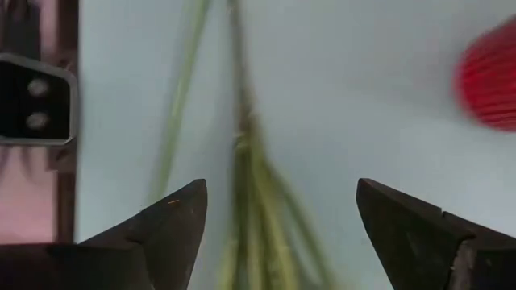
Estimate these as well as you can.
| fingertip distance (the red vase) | 11.6 centimetres |
